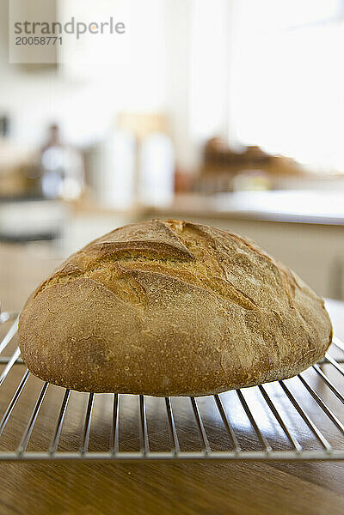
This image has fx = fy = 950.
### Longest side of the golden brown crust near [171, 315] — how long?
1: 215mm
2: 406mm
1

